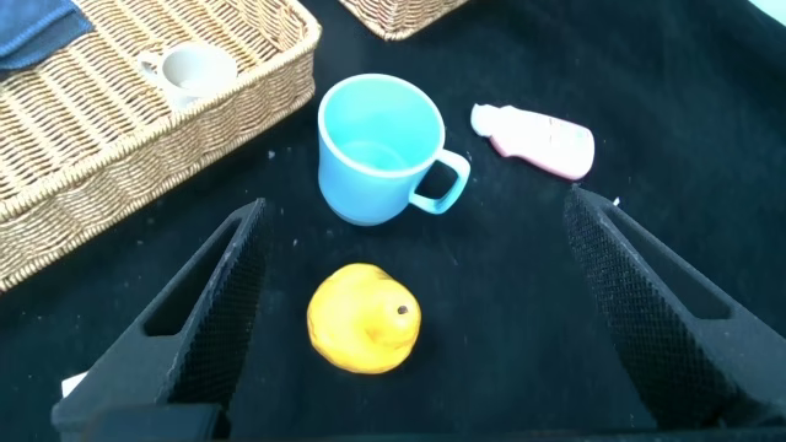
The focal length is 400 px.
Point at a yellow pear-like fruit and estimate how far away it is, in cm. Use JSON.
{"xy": [364, 308], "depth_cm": 22.5}
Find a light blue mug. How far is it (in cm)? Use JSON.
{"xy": [381, 118], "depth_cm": 29.4}
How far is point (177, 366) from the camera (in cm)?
6.7
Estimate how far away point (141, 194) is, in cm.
28.2
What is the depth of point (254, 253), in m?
0.104
